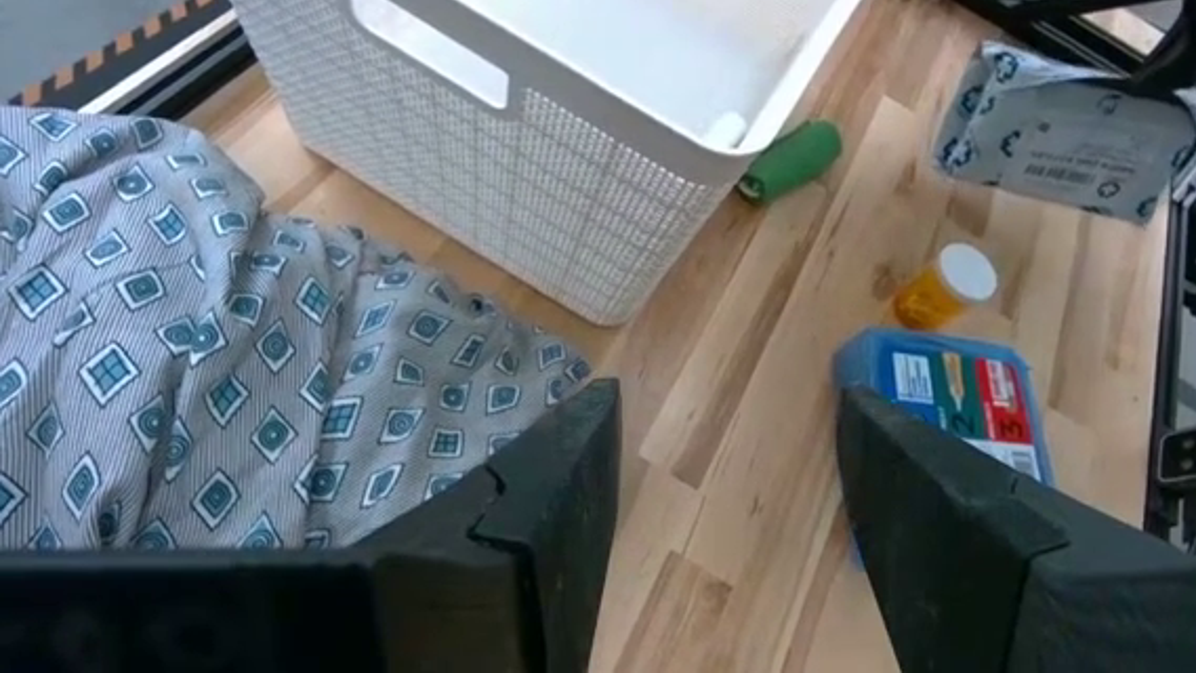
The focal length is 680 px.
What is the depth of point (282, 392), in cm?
29.8
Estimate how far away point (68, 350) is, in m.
0.27
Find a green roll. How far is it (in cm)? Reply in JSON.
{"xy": [801, 154], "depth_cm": 53.9}
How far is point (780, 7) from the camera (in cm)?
55.7
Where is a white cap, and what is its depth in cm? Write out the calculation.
Position in the image: (963, 266)
Edge pixels: (940, 255), (994, 292)
Apparent size = √((994 - 940)² + (292 - 255)²) = 65 px
Real size ≈ 4.6 cm
Distance from the camera = focal length · real size / apparent size = 680 · 4.6 / 65 = 48.1 cm
